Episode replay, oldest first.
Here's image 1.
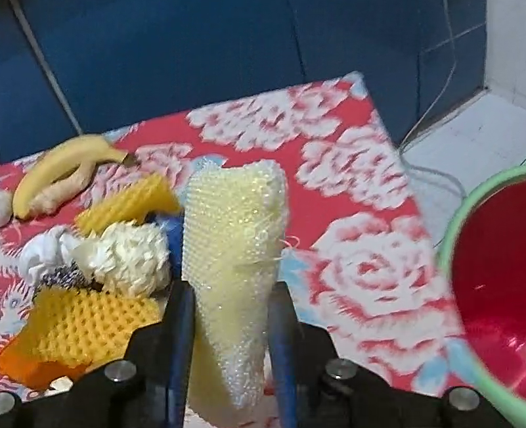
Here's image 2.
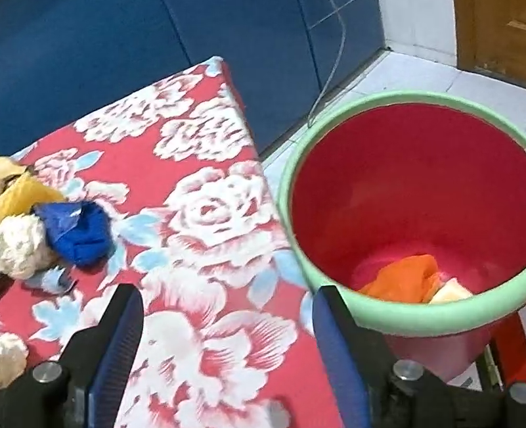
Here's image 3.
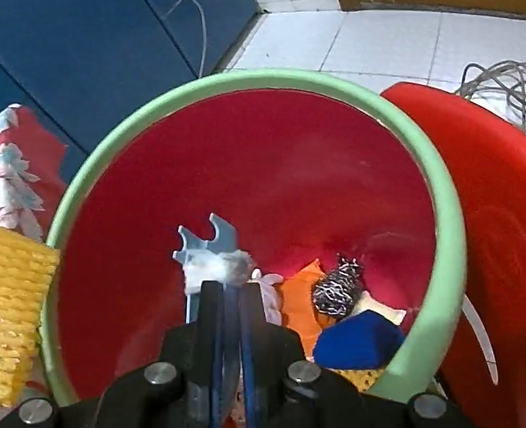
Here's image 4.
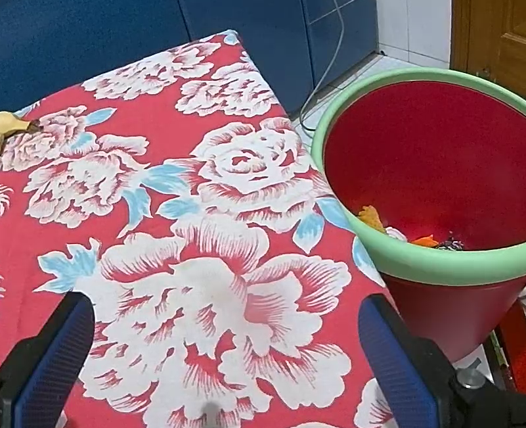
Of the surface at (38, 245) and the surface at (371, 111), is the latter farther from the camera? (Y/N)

Y.

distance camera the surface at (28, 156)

Roughly 38.7 centimetres.

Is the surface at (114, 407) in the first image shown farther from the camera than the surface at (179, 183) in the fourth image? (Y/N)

N.

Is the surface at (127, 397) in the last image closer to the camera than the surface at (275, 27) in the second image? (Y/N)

Y.

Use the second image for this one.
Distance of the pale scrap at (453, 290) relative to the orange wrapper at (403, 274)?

Roughly 7.1 centimetres.

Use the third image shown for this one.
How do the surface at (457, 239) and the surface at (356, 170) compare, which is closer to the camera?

The surface at (457, 239).

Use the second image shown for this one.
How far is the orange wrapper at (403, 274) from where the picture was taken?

Roughly 48.3 centimetres.

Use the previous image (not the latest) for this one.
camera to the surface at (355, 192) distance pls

Roughly 30.0 centimetres.

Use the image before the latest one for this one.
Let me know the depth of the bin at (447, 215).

Roughly 15.2 centimetres.

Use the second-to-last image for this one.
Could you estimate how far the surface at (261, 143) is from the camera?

Roughly 29.1 centimetres.

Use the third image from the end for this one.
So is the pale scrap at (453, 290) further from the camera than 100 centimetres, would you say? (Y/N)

N.

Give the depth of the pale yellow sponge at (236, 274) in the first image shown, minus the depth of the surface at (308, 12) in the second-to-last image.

-107.8 centimetres.

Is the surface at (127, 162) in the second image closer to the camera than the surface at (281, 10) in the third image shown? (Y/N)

Y.

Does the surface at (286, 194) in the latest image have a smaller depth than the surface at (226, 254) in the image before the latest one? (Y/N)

N.

